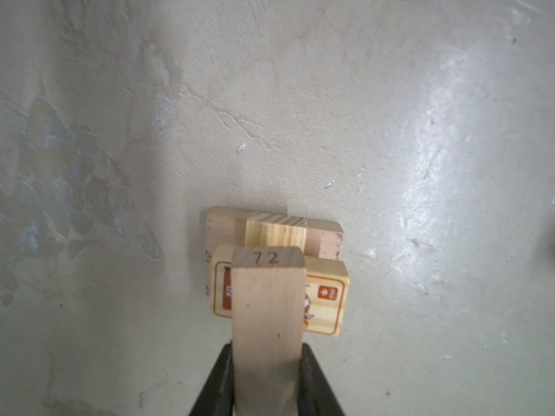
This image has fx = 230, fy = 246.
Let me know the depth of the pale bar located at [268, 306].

about 0.076m

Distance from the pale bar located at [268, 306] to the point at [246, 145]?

about 0.084m

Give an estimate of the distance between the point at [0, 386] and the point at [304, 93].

about 0.340m

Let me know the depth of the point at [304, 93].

about 0.121m

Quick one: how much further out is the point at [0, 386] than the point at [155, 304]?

about 0.037m

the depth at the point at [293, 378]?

about 0.081m

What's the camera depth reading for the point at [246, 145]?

about 0.130m

